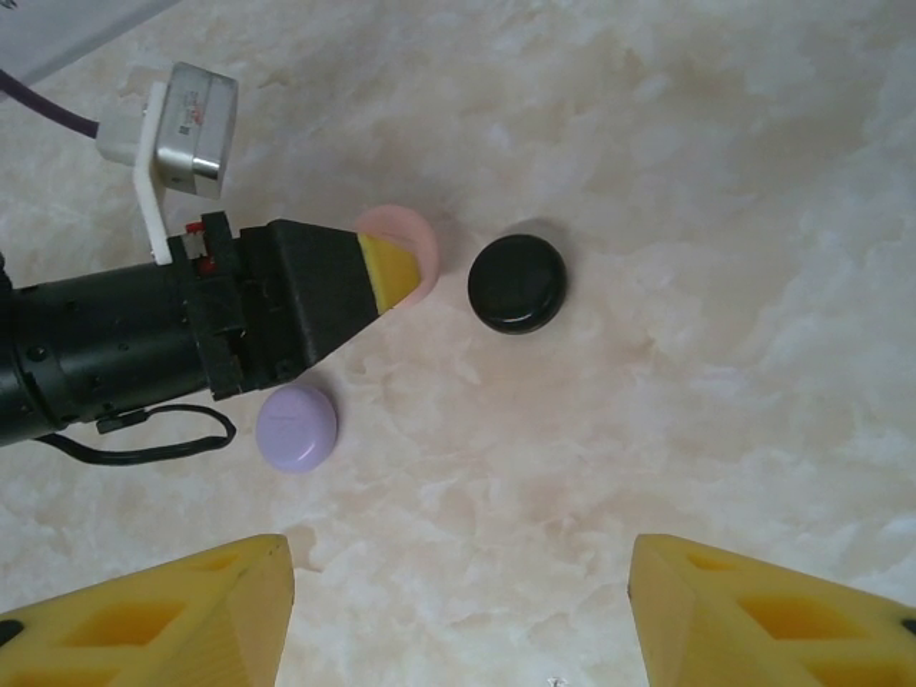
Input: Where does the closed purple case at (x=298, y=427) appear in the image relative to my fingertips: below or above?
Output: above
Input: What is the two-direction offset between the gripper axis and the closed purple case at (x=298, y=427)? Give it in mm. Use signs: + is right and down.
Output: [-86, 98]
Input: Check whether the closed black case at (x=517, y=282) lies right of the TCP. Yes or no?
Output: yes
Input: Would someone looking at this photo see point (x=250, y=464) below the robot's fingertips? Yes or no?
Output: no
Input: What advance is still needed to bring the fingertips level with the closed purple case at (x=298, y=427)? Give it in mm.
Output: 187
